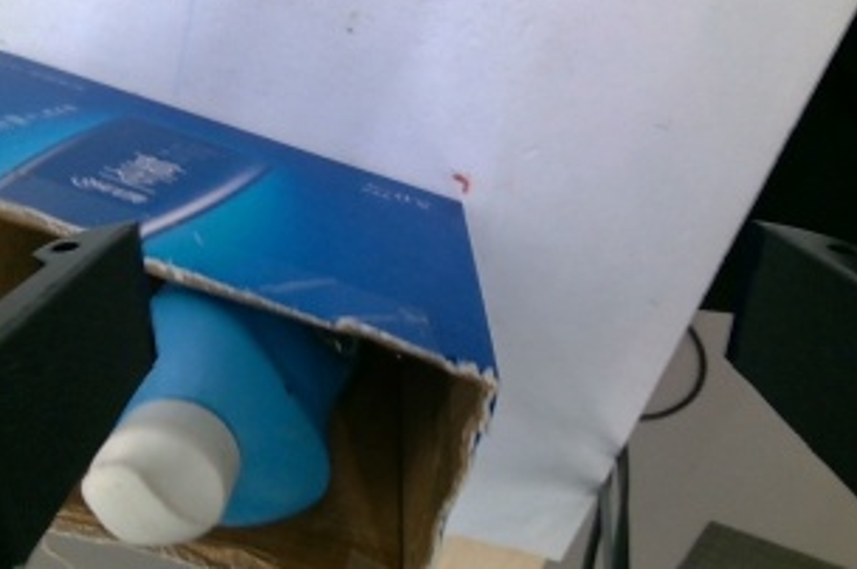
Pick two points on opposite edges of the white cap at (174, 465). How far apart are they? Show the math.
Real size ≈ 3.6 cm
Edges: (110, 530), (218, 422)
Size in pixels = √((218 - 110)² + (530 - 422)²) = 153 px
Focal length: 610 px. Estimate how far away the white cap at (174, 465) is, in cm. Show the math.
Distance = focal length × real size / size in pixels = 610 × 3.6 / 153 = 14.4 cm
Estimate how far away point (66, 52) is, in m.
0.30
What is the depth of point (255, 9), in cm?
29.2
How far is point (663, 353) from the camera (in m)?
0.35
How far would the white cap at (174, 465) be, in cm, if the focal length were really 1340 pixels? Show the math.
Distance = focal length × real size / size in pixels = 1340 × 3.6 / 153 = 31.5 cm
